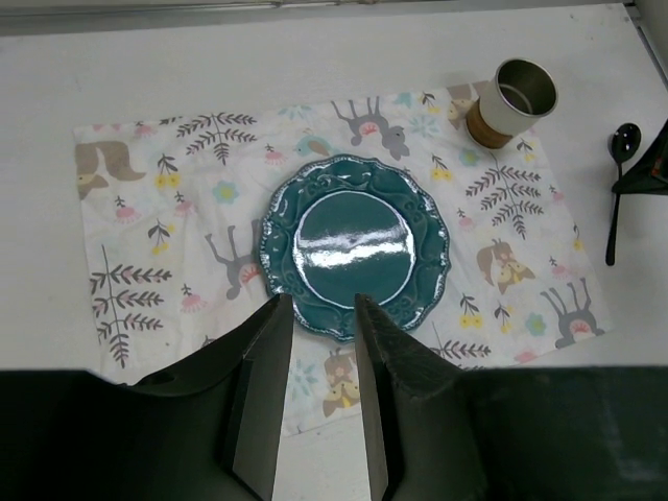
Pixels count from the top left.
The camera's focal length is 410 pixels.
Hey, which is nearer the camera, the round teal glazed plate or the black spoon?
a) the black spoon
b) the round teal glazed plate
b
camera to the metal cup distance pls
a) 488 millimetres
b) 956 millimetres
a
Can I get the width of the metal cup?
a) 68 millimetres
b) 134 millimetres
c) 17 millimetres
d) 34 millimetres
a
Where along the depth axis is the placemat, counting from the camera?
a) 424 millimetres
b) 802 millimetres
c) 224 millimetres
a
